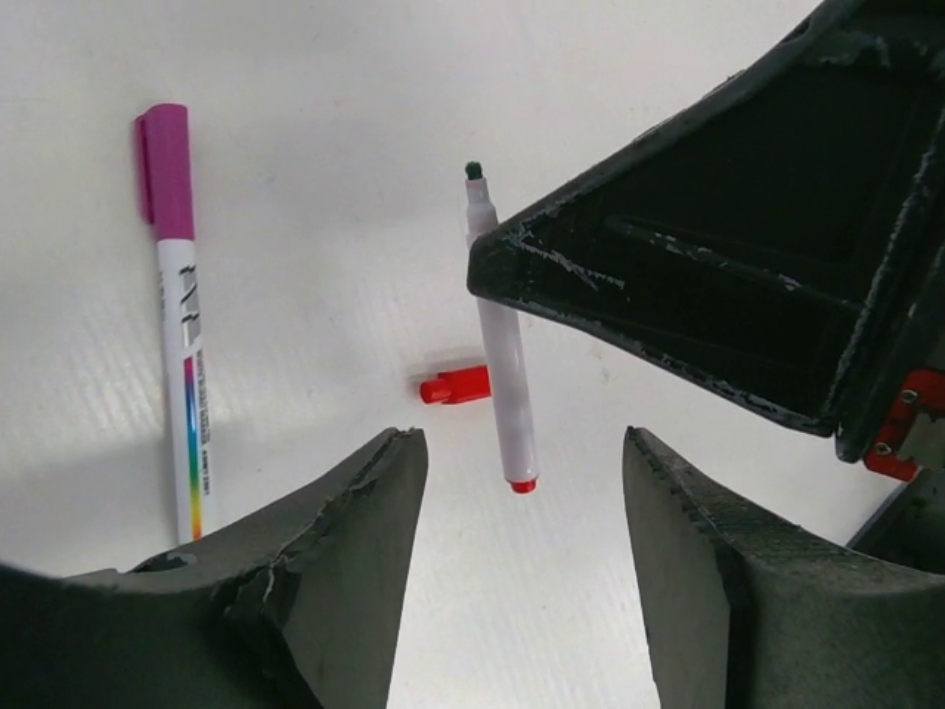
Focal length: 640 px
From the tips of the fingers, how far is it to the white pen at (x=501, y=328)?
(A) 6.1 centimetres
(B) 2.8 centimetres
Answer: (B) 2.8 centimetres
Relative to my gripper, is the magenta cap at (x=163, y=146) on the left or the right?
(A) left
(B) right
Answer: (A) left
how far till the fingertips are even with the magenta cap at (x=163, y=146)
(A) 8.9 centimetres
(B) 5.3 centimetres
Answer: (A) 8.9 centimetres
